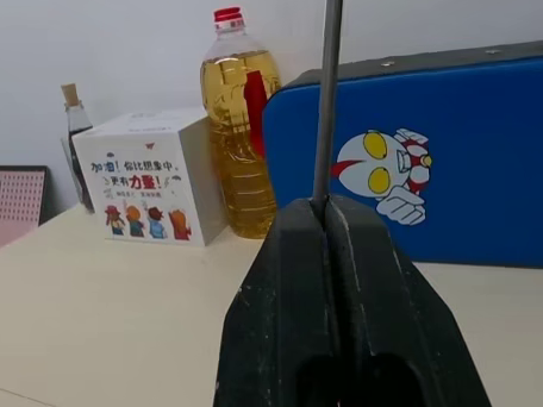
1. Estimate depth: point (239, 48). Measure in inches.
20.3 inches or so.
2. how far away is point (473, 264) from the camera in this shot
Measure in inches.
Estimated at 17.5 inches.
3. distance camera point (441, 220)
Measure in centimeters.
Around 43.3 centimeters.
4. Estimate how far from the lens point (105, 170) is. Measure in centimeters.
58.9 centimeters.
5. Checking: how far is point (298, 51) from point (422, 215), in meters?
Approximately 0.253 meters.
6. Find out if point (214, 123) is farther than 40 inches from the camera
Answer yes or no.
No.
